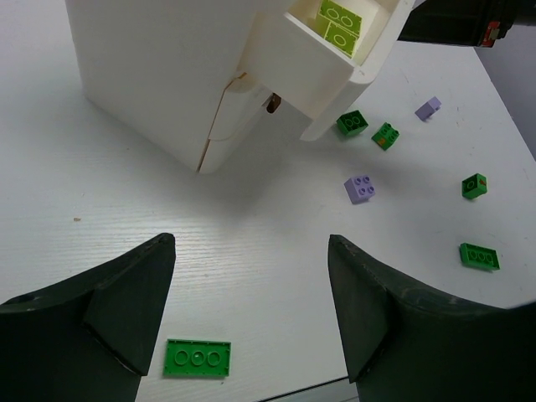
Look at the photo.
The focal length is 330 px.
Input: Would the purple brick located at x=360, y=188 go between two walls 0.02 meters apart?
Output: No
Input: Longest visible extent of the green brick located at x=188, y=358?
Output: 0.063 meters
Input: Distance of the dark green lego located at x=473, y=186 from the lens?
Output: 0.548 meters
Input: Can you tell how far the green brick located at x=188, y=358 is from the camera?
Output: 0.321 meters
